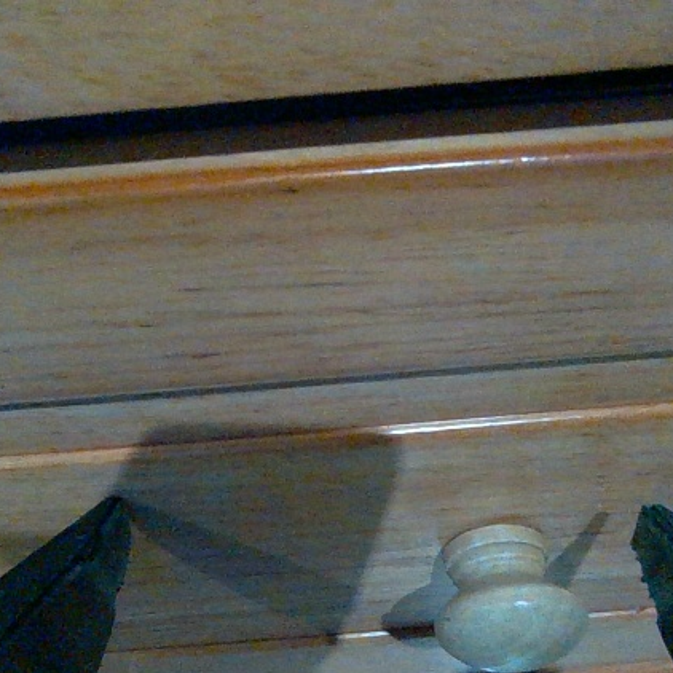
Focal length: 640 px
For alignment with the drawer at (294, 271), how should the TCP move across and up or down in its own frame?
Answer:
To center the drawer at (294, 271) on the tool axis, the gripper moves 12 mm to the left and 45 mm up.
